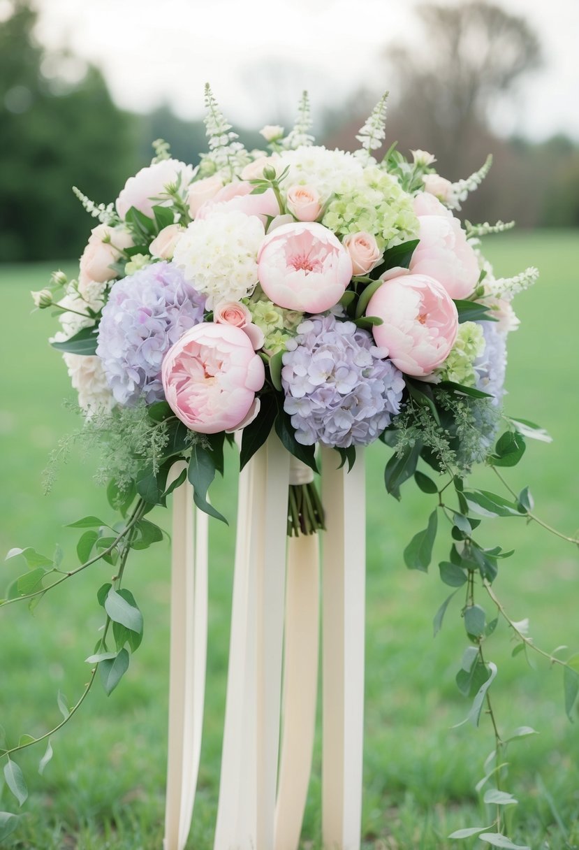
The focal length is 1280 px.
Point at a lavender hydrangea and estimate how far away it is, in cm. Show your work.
Location: (144, 329)
Edges: (117, 400), (170, 263)
Span in the image = sqrt((170 - 117)^2 + (400 - 263)^2) = 147 px
True span: about 14.0 cm
Depth = focal length * true span / span in the image = 1280 * 14.0 / 147 = 121.9 cm
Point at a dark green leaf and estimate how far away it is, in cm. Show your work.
Location: (257, 430)
Edges: (239, 467), (272, 397)
Span in the image = sqrt((272 - 239)^2 + (467 - 397)^2) = 77 px
True span: about 7.5 cm
Depth = focal length * true span / span in the image = 1280 * 7.5 / 77 = 124.7 cm
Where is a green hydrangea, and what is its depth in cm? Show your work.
Location: (373, 209)
Edges: (330, 200), (417, 219)
Span in the image = sqrt((417 - 330)^2 + (219 - 200)^2) = 89 px
True span: about 8.5 cm
Depth = focal length * true span / span in the image = 1280 * 8.5 / 89 = 122.2 cm
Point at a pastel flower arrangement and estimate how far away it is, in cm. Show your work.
Location: (287, 303)
Edges: (35, 296), (511, 310)
Span in the image = sqrt((511 - 35)^2 + (310 - 296)^2) = 476 px
True span: about 45.6 cm
Depth = focal length * true span / span in the image = 1280 * 45.6 / 476 = 122.6 cm
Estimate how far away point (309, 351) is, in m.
1.178
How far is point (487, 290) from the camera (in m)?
1.318
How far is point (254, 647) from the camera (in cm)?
138.7
